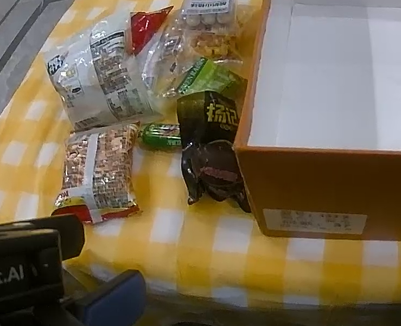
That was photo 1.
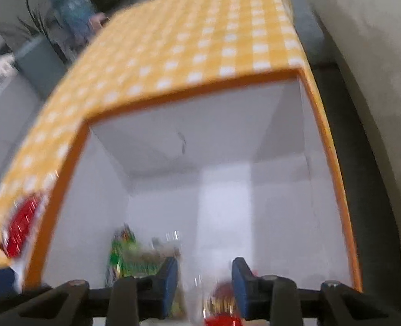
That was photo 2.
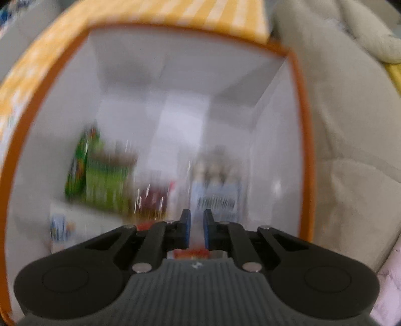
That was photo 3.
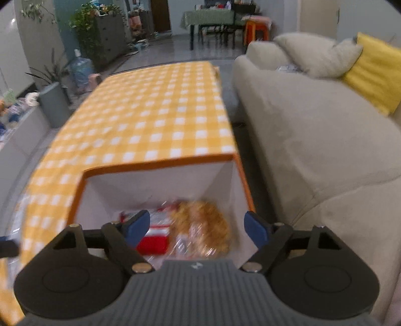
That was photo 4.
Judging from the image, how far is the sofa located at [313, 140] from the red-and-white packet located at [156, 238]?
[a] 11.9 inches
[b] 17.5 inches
[b]

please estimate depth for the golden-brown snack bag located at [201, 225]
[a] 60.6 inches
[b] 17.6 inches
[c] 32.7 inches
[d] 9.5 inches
[d]

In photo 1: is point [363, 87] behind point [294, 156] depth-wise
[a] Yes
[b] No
[a]

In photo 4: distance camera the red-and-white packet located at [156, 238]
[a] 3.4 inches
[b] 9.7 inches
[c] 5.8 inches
[b]

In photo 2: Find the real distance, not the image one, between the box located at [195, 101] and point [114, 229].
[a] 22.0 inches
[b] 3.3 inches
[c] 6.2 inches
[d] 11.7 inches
[c]

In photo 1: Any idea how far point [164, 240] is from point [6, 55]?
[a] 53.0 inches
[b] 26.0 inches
[a]

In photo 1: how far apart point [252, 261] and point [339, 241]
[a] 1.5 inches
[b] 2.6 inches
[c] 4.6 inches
[b]

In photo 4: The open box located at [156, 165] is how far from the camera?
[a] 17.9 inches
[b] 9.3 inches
[b]

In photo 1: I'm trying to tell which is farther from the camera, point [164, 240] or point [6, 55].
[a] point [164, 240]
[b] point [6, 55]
[b]

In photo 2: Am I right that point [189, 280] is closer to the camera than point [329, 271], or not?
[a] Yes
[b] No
[b]

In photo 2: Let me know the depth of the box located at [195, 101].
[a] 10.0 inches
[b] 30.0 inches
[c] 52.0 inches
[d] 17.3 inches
[a]

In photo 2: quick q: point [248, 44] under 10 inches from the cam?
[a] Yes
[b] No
[b]

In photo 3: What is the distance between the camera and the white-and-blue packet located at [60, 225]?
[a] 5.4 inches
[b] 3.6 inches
[a]

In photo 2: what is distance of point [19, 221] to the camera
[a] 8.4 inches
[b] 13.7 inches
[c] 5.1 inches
[b]

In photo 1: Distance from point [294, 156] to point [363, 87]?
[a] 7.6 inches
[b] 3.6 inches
[a]

